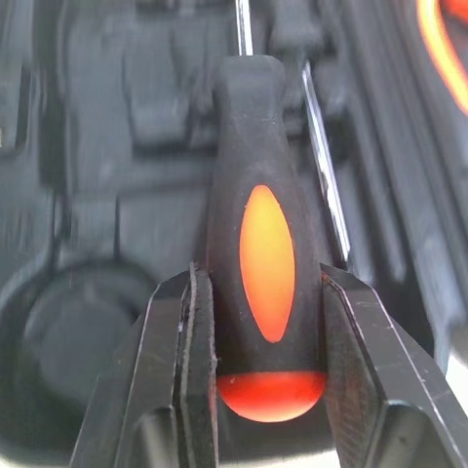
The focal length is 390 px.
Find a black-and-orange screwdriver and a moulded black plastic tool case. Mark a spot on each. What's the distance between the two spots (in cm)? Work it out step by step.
Black-and-orange screwdriver: pixel (262, 263), depth ≈ 7.7 cm
Moulded black plastic tool case: pixel (87, 204), depth ≈ 14.2 cm
Gap across the image ≈ 6.2 cm
Depth gap = 14.2 - 7.7 = 6.5 cm
Straight-line distance = √(gap across the image² + depth gap²) = √(6.2² + 6.5²) = 9.0 cm
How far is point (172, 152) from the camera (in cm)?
14.9
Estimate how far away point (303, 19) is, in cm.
15.5
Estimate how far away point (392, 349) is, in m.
0.06
